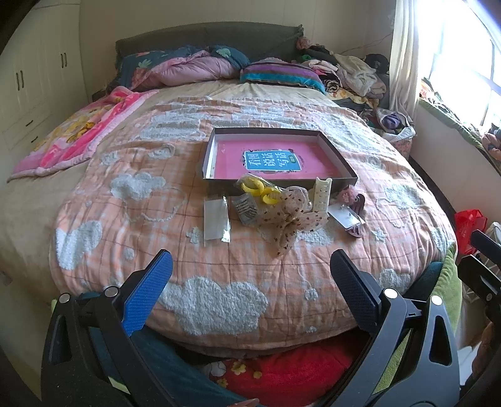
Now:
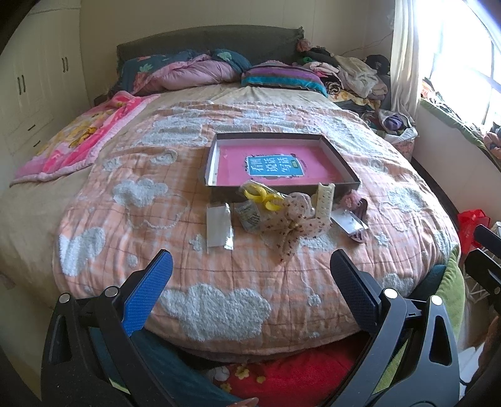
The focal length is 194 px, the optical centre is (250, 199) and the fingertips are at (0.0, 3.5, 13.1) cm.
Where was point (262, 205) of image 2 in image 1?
[260, 199]
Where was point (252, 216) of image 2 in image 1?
[249, 209]
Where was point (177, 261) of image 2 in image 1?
[174, 254]
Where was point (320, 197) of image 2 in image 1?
[318, 191]
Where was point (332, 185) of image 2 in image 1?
[329, 180]
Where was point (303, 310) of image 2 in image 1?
[300, 304]
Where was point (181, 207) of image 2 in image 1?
[179, 200]
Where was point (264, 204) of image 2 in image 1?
[261, 198]
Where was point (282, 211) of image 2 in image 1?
[279, 204]
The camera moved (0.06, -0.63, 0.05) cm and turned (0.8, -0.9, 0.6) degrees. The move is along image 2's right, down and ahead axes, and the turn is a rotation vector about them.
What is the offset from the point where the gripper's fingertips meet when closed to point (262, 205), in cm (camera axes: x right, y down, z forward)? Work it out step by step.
Same point in image 1: (260, 199)
Lens distortion: small
Without the rotation = (260, 199) rotated by (-0.8, 0.9, -0.6) degrees = (263, 202)
Disparity in y = 202 - 205 = -3 px, too small to triangulate
Estimated depth ≈ 31.0 cm
Right of the camera = (x - centre x) * depth / focal length = (262 - 250) * 31.0 / 194 = 1.9 cm
Down from the camera = (y - centre y) * depth / focal length = (205 - 199) * 31.0 / 194 = 1.0 cm
From the fingertips = (right, down, depth) - fingertips = (1.9, 1.0, 31.0) - (0.0, 3.5, 13.1) = (1.9, -2.5, 17.9) cm
If I closed now, would that point be between the fingertips? no
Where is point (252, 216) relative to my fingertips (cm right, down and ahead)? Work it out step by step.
Same point in image 1: (249, 209)
Lens distortion: small
Without the rotation = (249, 209) rotated by (-0.8, 0.9, -0.6) degrees = (252, 212)
Disparity in y = 212 - 216 = -4 px, too small to triangulate
Estimated depth ≈ 30.2 cm
Right of the camera = (x - centre x) * depth / focal length = (252 - 250) * 30.2 / 194 = 0.3 cm
Down from the camera = (y - centre y) * depth / focal length = (216 - 199) * 30.2 / 194 = 2.6 cm
From the fingertips = (right, down, depth) - fingertips = (0.3, 2.6, 30.2) - (0.0, 3.5, 13.1) = (0.3, -0.9, 17.1) cm
If I closed now, would that point be between the fingertips? no
